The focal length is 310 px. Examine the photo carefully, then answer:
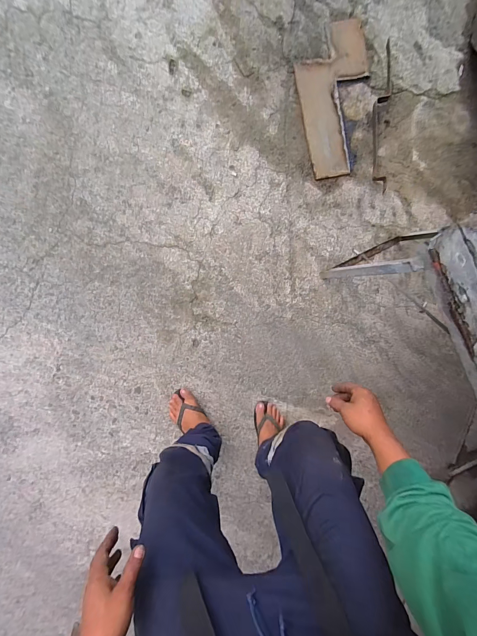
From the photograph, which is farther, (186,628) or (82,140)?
(82,140)

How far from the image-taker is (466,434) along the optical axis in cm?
127.1

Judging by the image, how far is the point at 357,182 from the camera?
1160mm

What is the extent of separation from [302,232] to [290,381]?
0.55 m

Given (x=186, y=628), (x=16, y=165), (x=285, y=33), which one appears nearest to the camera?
(x=186, y=628)

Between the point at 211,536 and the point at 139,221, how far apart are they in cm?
94.0

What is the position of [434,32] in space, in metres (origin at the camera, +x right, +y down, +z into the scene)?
(0.771, -1.126, 1.212)

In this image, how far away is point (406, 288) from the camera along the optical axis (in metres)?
1.19

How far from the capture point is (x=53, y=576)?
3.682 ft

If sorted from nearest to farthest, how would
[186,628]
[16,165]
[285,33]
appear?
[186,628] < [16,165] < [285,33]

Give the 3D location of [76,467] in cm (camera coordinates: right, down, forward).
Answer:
(-57.8, 53.0, 109.4)

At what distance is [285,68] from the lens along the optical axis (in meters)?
1.12

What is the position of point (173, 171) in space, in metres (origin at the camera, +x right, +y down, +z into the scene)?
(-0.226, -0.514, 1.076)

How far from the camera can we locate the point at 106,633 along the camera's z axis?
1.294 feet

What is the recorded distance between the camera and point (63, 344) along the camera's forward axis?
105.7cm

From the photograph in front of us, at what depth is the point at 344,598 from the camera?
0.43 meters

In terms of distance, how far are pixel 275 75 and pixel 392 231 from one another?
0.72 metres

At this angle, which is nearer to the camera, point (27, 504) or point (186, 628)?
point (186, 628)

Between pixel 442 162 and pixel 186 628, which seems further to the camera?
pixel 442 162

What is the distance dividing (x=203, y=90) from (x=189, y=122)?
0.13 meters

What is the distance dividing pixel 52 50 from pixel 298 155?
90.9 centimetres

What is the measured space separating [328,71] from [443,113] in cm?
49.1

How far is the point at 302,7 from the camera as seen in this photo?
113.2cm
